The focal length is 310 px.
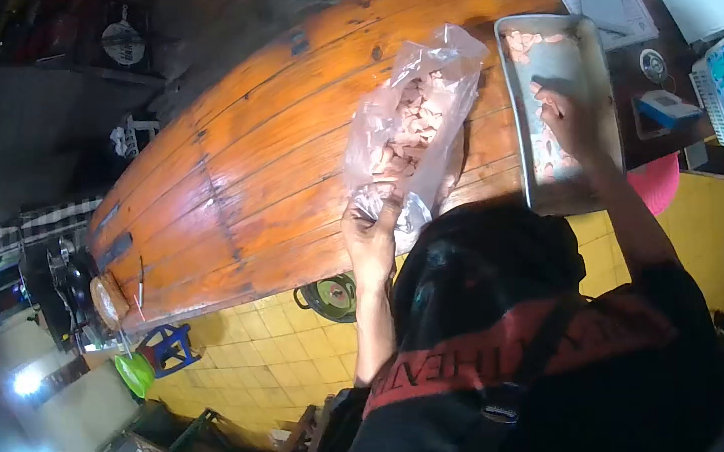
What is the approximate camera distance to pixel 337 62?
565mm

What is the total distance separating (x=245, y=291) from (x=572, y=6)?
1.015 metres

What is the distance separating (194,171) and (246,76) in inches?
11.13

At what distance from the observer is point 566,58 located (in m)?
0.424

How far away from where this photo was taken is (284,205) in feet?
2.214

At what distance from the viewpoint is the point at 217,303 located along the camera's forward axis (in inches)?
31.58

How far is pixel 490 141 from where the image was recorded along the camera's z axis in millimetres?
521

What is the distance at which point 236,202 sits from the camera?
71.0 cm

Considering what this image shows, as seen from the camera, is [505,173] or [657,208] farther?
[657,208]

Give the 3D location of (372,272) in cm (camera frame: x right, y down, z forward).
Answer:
(1.2, 5.4, 35.5)

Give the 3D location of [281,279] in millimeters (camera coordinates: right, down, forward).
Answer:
(-196, 127, 720)

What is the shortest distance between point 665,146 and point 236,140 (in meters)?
0.955

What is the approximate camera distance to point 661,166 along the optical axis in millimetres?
680

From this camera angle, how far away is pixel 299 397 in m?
1.794

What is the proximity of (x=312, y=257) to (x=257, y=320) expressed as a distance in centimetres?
132.4

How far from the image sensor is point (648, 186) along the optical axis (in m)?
0.727

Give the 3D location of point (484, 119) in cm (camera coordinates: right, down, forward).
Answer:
(22.3, -19.7, 51.5)

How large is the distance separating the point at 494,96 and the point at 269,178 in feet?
1.644

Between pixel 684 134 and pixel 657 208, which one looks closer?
pixel 684 134

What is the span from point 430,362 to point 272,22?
2.035 metres
